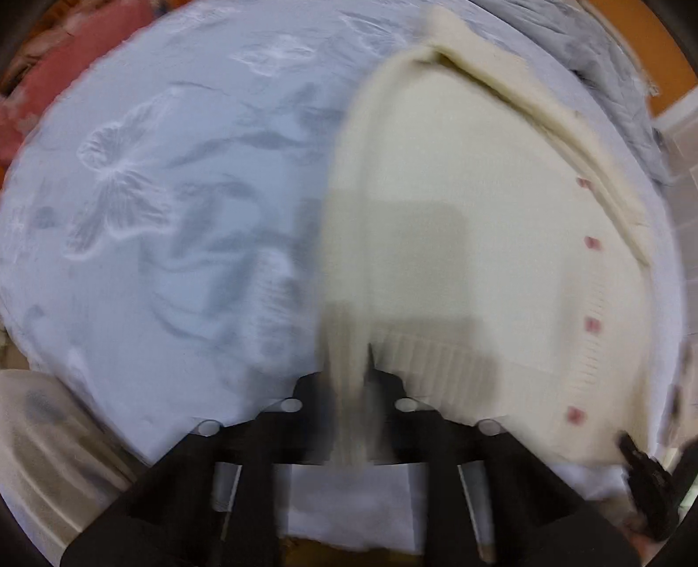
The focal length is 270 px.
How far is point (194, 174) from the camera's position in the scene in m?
0.13

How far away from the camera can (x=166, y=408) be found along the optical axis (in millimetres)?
102

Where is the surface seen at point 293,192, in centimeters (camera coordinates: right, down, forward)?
(-3.0, -4.9, 13.9)

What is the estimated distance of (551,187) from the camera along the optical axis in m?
0.18

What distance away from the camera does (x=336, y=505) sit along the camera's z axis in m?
0.11

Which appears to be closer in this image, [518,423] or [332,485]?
[332,485]

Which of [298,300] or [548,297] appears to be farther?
[548,297]

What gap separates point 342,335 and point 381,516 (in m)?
0.12

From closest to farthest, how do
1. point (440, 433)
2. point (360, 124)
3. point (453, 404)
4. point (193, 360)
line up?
point (440, 433) → point (193, 360) → point (453, 404) → point (360, 124)

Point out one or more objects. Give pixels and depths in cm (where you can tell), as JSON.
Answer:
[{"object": "grey blanket", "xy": [605, 72]}, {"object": "small cream knit cardigan", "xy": [481, 244], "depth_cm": 15.2}, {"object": "pale blue butterfly-print sheet", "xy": [173, 218], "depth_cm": 12.1}, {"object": "beige cushion", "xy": [45, 460]}]

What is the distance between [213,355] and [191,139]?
0.429 ft

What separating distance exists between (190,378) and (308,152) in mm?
139

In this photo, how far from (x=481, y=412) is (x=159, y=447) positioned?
0.595 feet

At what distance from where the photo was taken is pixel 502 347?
14.3 centimetres

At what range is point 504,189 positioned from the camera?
0.17 meters

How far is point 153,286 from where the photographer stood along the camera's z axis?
113 mm

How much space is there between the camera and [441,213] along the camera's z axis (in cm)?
15.1

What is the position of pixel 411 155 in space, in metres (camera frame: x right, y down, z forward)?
(0.040, -0.082, 0.156)
